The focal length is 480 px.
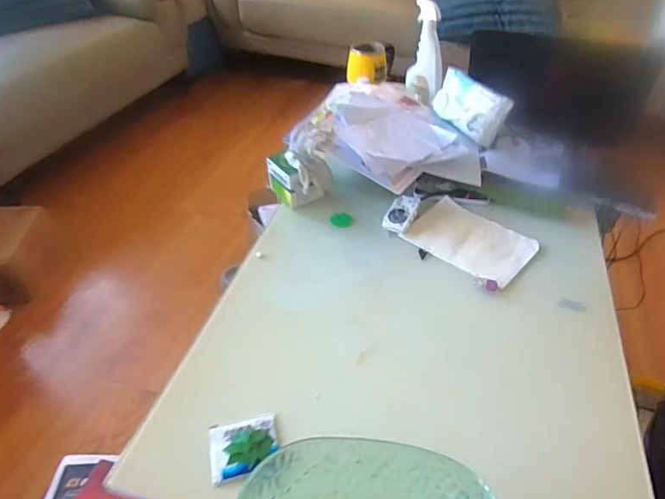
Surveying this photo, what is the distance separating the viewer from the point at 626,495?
517 millimetres

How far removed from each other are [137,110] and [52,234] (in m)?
0.883

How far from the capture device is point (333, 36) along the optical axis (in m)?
2.169

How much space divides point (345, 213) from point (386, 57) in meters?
0.539

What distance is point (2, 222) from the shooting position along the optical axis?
132.3 cm

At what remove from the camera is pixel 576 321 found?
70.3cm

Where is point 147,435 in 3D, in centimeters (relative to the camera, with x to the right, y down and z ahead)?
(-22.7, 22.9, 59.5)

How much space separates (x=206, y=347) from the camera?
26.36 inches

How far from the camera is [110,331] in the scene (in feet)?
3.986

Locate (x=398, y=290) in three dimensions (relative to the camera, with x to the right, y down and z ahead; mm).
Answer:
(105, 65, 767)

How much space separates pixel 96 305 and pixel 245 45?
1.396m

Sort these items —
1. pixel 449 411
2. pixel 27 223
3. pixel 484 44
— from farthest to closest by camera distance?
pixel 27 223, pixel 484 44, pixel 449 411

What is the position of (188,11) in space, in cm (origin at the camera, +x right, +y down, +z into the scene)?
(-59.4, -97.9, 200.3)

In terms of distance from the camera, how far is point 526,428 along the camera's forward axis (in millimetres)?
605

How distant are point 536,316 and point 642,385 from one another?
0.201m

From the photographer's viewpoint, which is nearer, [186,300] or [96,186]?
[186,300]

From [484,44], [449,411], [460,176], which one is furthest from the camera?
[484,44]

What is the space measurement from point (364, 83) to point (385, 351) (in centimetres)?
71.8

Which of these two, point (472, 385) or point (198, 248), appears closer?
point (472, 385)

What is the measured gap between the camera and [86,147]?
1.802m

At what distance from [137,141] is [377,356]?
157.4 centimetres

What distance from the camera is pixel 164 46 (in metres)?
1.916
